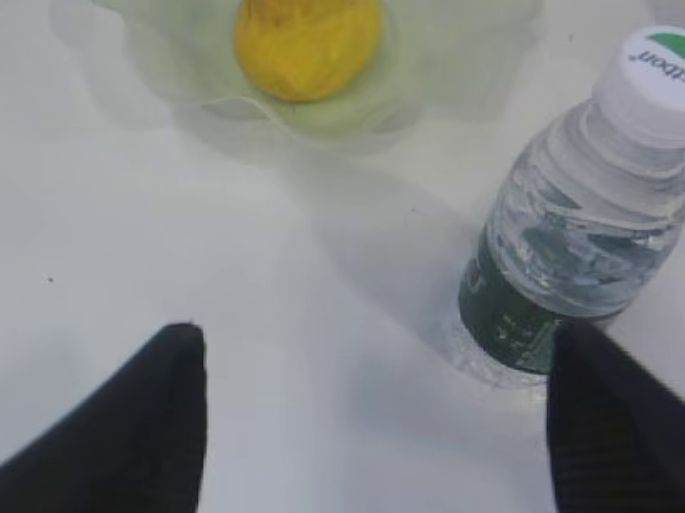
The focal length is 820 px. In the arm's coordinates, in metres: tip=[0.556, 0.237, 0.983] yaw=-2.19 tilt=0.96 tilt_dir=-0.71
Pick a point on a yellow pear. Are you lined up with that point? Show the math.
Yellow pear: at (307, 20)
Where the gripper would land if it went straight down: below the picture
Gap right in the picture: about -0.009 m
Gap up in the picture: about 0.222 m
Picture right, in the arm's axes = (cos(yaw), sin(yaw)) = (cos(-2.19), sin(-2.19)) = (-0.580, -0.814)
Picture up, in the arm's axes = (-sin(yaw), cos(yaw)) = (0.814, -0.580)
Move = gap right * picture right + gap up * picture up = -0.009 * (-0.580, -0.814) + 0.222 * (0.814, -0.580) = (0.186, -0.121) m
Goal = tip + move = (0.556, 0.237) + (0.186, -0.121) = (0.742, 0.116) m
Distance to move = sqrt(0.186^2 + (-0.121)^2) = 0.222 m
Lined up (within 0.02 m)? 0.222 >= 0.02, so no
